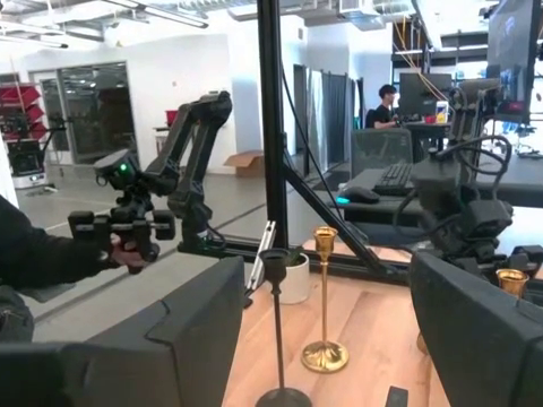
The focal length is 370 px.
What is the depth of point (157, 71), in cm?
557.2
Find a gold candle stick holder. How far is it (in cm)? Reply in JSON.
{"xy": [511, 277], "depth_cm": 41.0}
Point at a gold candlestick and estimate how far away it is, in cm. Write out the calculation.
Pixel: (326, 355)
Edges: (324, 226), (324, 372)
Span in pixels = 372 - 226 = 146 px
Actual span ≈ 20.2 cm
Distance from the camera = focal length * actual span / span in pixels = 370 * 20.2 / 146 = 51.2 cm
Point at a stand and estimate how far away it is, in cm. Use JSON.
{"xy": [270, 256], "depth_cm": 38.1}
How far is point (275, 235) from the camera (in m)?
0.794
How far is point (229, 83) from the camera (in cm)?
564.1
